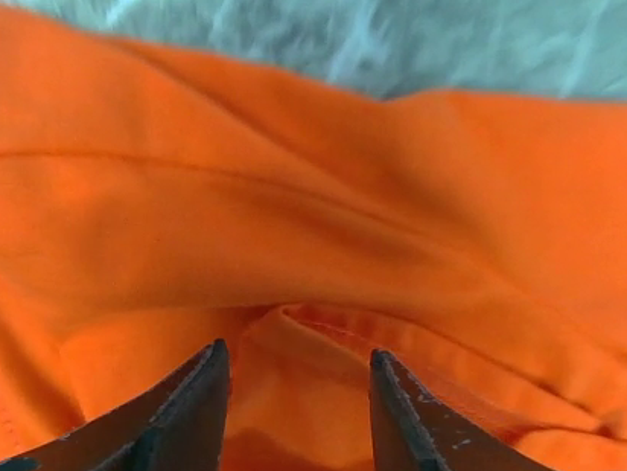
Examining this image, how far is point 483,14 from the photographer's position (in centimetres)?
16.8

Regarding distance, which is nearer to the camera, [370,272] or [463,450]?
[463,450]

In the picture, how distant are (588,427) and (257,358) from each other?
0.122 metres

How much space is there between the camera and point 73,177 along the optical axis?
12.1cm

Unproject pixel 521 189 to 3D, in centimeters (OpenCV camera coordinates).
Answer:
(6.1, -1.3, 17.5)

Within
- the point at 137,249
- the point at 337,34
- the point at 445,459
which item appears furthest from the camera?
the point at 337,34

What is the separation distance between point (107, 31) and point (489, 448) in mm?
127

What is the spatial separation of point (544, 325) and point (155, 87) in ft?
0.435

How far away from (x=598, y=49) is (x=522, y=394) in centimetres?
10.7

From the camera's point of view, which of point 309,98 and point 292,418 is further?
point 292,418

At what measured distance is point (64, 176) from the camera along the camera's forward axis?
0.120 metres

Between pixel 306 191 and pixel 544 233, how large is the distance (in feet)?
0.251

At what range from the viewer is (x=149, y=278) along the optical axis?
14.3 centimetres

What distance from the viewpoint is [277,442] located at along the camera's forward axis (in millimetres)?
171

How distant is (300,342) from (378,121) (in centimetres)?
6.3

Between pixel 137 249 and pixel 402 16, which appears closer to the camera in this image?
pixel 137 249

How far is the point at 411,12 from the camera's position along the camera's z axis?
0.164 m

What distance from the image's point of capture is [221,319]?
0.530ft

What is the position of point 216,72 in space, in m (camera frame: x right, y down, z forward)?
(-0.023, -0.039, 0.147)

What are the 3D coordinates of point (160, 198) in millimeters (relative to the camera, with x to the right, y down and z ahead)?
(-35, -8, 138)

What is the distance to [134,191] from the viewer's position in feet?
0.434

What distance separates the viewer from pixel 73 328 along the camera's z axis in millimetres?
152

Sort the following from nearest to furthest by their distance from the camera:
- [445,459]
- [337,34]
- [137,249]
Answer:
[445,459] → [137,249] → [337,34]
